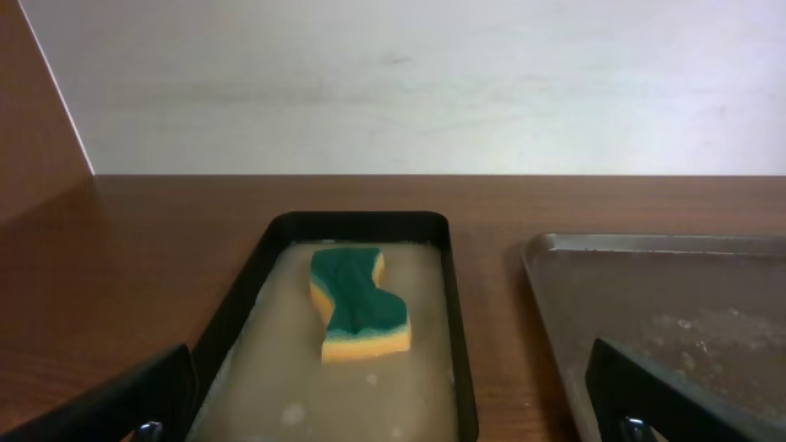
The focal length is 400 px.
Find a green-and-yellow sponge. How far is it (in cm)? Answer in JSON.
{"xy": [364, 313], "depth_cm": 31.2}
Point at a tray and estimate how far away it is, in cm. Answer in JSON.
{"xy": [678, 295], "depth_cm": 36.3}
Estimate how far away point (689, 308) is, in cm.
34.7
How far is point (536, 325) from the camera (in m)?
0.339
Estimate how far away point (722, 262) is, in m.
0.405
